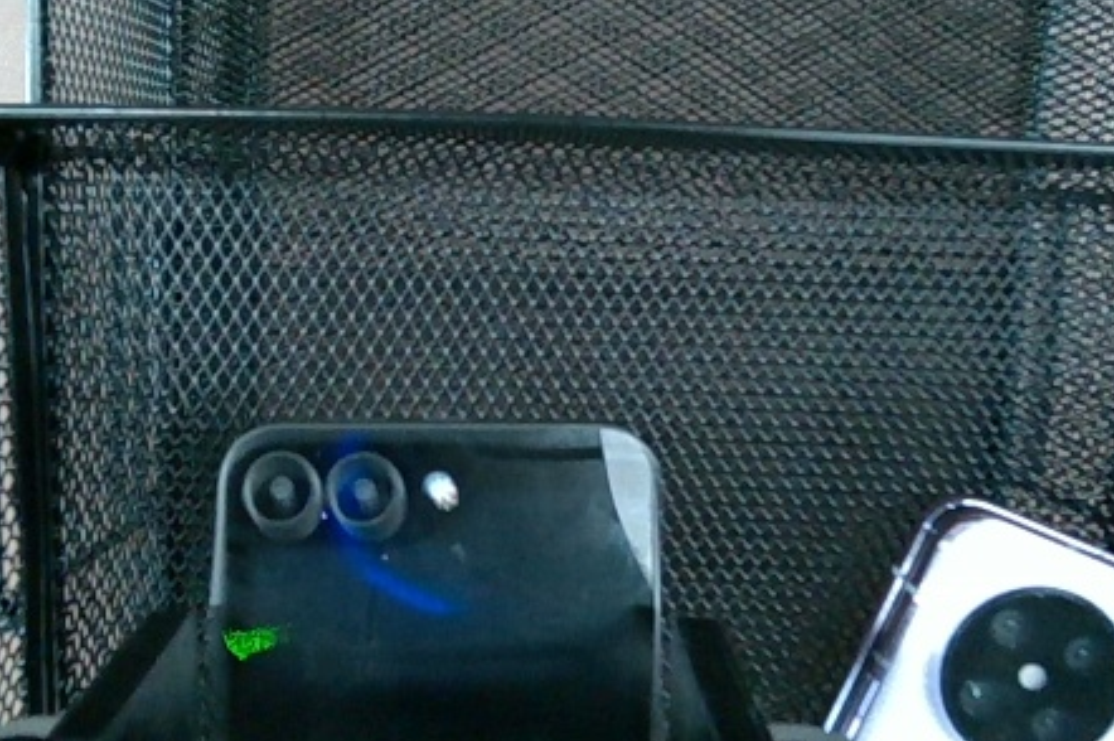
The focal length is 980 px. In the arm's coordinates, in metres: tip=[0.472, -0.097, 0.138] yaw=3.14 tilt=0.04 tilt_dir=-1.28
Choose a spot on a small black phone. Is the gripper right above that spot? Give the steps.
Small black phone: pixel (434, 601)
Where the gripper would land: (440, 656)
Offset right in the image ≈ 0.000 m
Offset up in the image ≈ 0.013 m
Image right, in the arm's axes = (cos(yaw), sin(yaw)) = (cos(3.14), sin(3.14)) = (-1.000, 0.002)
Image up, in the arm's axes = (-sin(yaw), cos(yaw)) = (-0.002, -1.000)
Move = offset right × image right + offset up × image up = 0.000 × (-1.000, 0.002) + 0.013 × (-0.002, -1.000) = (0.000, -0.013) m
Target = tip + move = (0.472, -0.097) + (0.000, -0.013) = (0.472, -0.110) m
Distance to move = √(0.000² + (-0.013)²) = 0.013 m
Lined up (within 0.02 m)? 0.013 < 0.02, so yes
